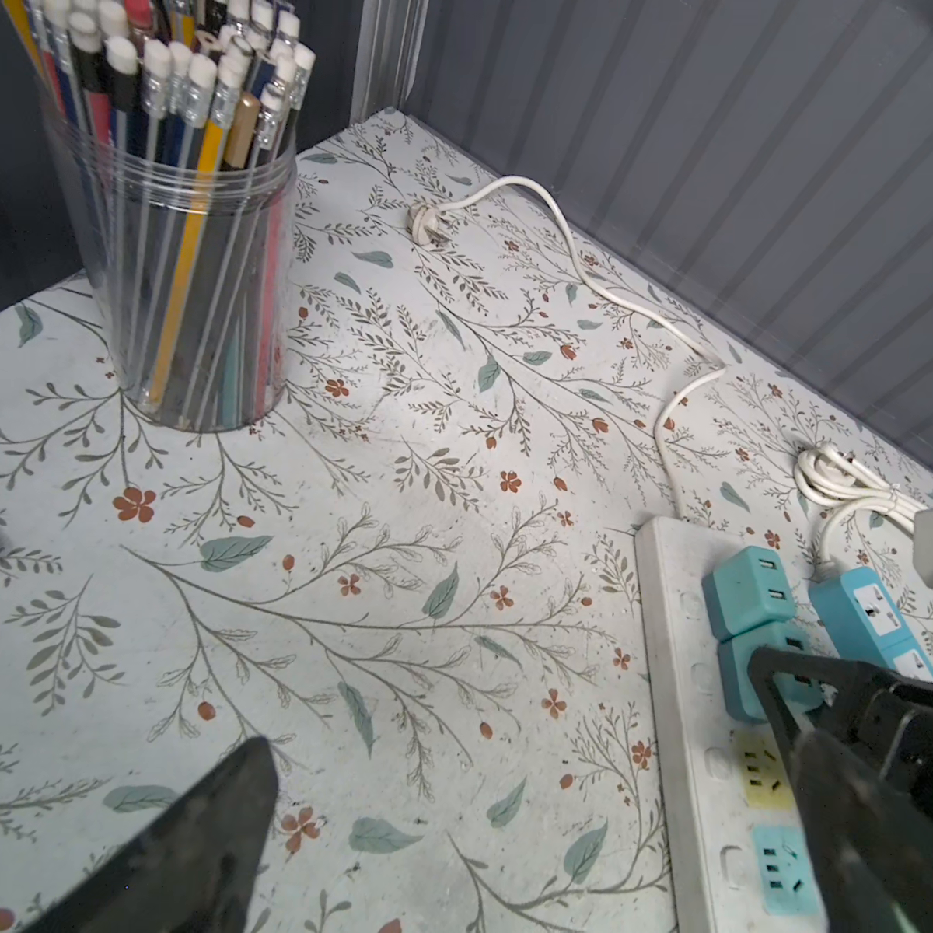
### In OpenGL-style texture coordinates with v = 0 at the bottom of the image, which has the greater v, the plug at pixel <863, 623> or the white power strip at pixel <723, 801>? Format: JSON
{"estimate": "the plug"}

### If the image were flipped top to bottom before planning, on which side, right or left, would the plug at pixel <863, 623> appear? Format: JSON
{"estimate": "right"}

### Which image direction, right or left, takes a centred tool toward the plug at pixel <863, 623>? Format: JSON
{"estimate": "right"}

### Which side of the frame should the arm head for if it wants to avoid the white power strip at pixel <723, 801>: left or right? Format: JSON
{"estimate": "left"}

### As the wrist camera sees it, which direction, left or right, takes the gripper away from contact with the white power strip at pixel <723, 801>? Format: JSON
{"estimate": "left"}

